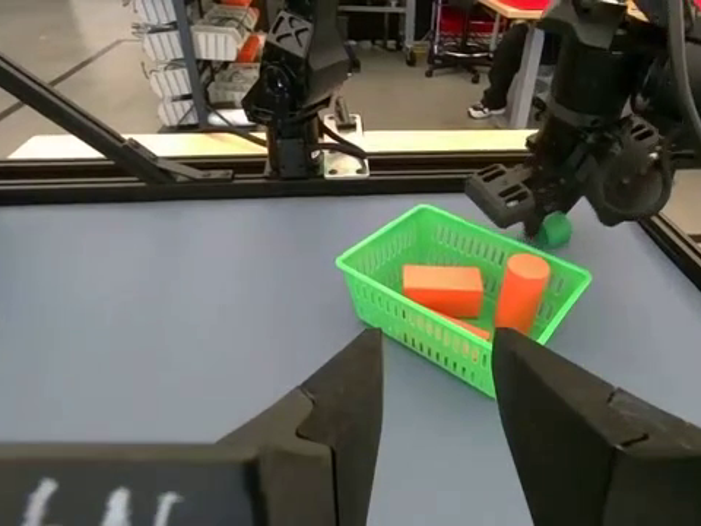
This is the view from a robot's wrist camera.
The spot at (x=107, y=219) lies at roughly 488 mm from the camera.
In this image, the depth of the spot at (x=126, y=233) is roughly 468 mm.
Between the spot at (x=472, y=168) and the spot at (x=162, y=366), the one that comes first in depth is the spot at (x=162, y=366).
